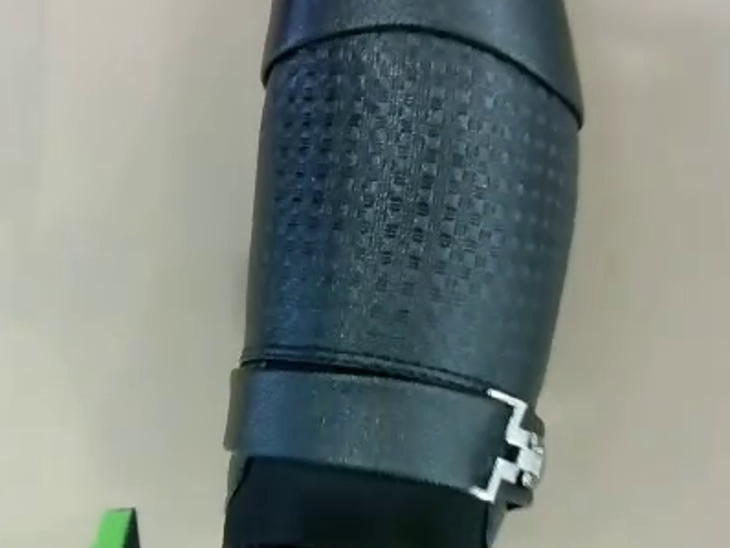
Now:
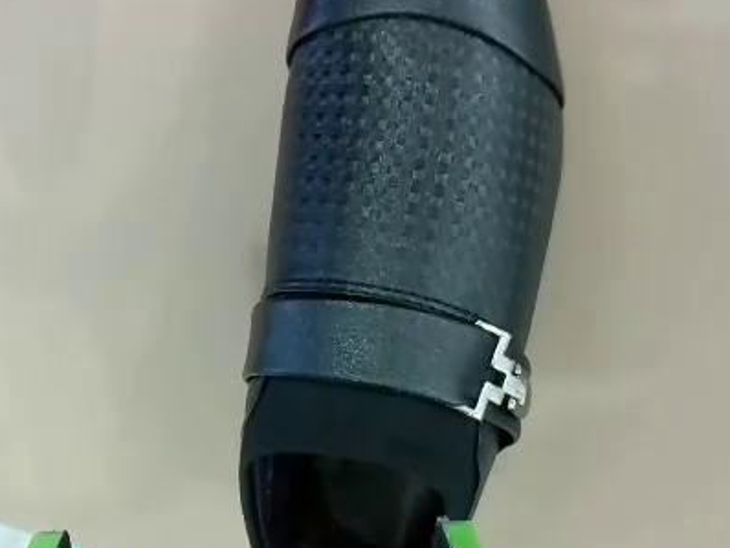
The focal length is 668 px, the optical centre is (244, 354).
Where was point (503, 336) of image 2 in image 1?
[518, 405]
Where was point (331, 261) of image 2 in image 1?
[318, 325]
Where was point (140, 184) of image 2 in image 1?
[105, 215]
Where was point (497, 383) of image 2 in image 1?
[511, 459]
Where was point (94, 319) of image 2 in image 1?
[63, 359]
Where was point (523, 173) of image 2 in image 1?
[540, 213]
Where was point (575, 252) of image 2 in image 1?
[590, 285]
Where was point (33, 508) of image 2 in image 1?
[14, 544]
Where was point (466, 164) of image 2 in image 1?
[477, 207]
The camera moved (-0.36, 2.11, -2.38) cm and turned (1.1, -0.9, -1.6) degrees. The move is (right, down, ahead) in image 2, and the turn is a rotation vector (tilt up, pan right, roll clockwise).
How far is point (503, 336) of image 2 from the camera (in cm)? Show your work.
Match in image 1: (518, 405)
Lens distortion: too large to triangulate
Depth ≈ 16.7 cm
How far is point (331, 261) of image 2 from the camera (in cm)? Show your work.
Match in image 1: (318, 325)
Lens distortion: small
With the camera's turn undone = (318, 325) rotated by (-1.1, 0.9, 1.6) degrees = (329, 340)
Disparity in y = 340 - 261 = 79 px
Pixels from centre = 340 - 354 = -14 px
Depth = (focal length * move down - pixels from centre * move ahead) / disparity = (668 * 2.11 - (-14) * (-2.38)) / 79 = (1409.48 - 33.32) / 79 = 1376.16 / 79 = 17.4 cm
